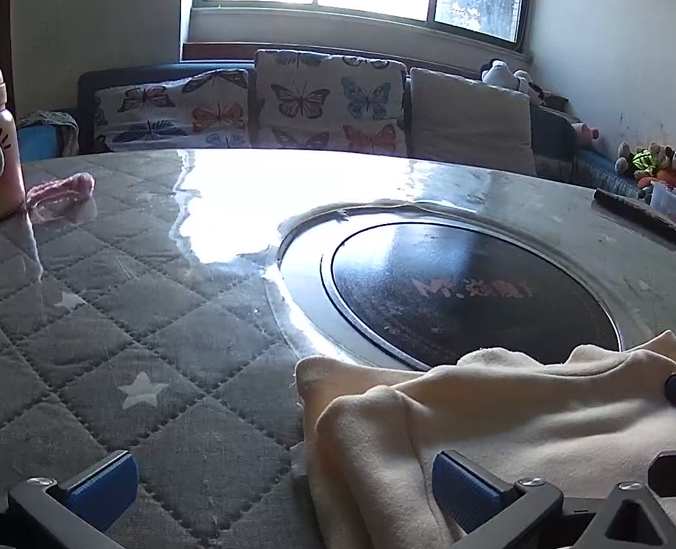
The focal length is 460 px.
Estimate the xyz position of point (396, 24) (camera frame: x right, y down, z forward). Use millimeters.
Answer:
(380, -1492, 2423)

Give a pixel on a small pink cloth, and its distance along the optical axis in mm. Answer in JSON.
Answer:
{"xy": [61, 190], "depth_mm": 370}

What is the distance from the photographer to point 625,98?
1.896 metres

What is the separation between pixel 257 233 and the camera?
354 millimetres

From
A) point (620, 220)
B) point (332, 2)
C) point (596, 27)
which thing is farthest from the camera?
point (332, 2)

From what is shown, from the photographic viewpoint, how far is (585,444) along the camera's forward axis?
0.168m

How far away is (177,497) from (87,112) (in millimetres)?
1837

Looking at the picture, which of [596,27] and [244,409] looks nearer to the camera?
[244,409]

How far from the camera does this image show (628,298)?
361mm

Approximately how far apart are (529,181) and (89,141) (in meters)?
1.558

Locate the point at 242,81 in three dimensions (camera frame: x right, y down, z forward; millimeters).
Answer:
(-348, -768, 1662)

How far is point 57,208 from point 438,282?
13.50 inches

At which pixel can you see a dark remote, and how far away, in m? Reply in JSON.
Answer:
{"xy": [636, 218], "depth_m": 0.620}

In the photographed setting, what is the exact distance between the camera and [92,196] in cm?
39.8

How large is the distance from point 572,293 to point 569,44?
2.658 meters

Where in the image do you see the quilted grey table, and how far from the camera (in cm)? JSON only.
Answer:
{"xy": [36, 356], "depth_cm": 20.0}

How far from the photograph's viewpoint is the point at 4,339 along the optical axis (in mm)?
207

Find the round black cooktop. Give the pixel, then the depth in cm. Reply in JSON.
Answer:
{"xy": [461, 295], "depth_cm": 32.1}

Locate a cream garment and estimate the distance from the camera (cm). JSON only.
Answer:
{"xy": [516, 424], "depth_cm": 18.2}

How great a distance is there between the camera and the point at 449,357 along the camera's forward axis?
25.5 centimetres

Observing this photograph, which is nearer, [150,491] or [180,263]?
[150,491]

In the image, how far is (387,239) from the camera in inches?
15.14
